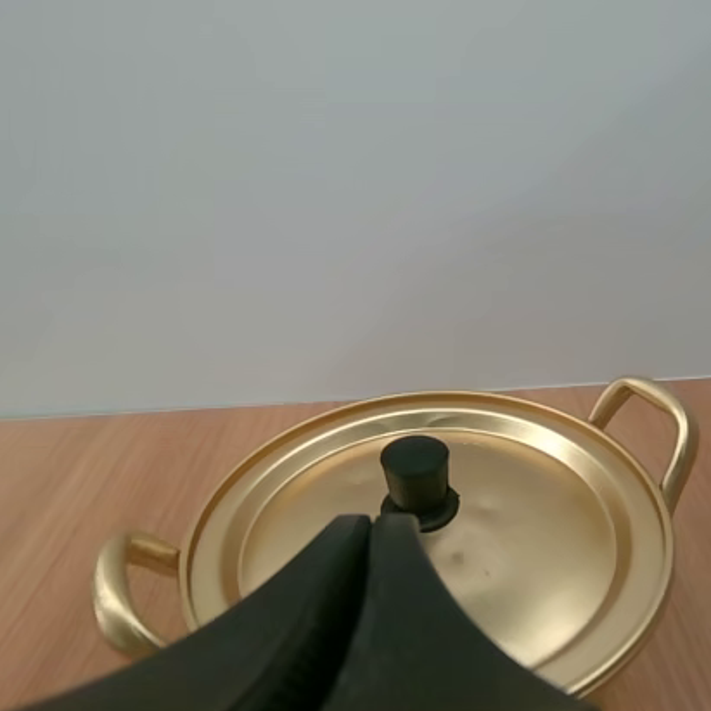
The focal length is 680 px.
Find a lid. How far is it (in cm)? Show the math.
Location: (552, 547)
Opposite edges: (219, 489), (670, 566)
Size in the image = sqrt((670 - 219)^2 + (566 - 489)^2) = 458 px
True size: about 15.8 cm
Distance = focal length * true size / size in the image = 680 * 15.8 / 458 = 23.5 cm
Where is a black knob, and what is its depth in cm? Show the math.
Location: (414, 461)
Opposite edges: (389, 484), (447, 482)
Size in the image = sqrt((447 - 389)^2 + (484 - 482)^2) = 58 px
True size: about 1.9 cm
Distance = focal length * true size / size in the image = 680 * 1.9 / 58 = 22.3 cm
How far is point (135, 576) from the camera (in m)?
0.307
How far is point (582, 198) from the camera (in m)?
0.387
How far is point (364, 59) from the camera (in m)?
0.343
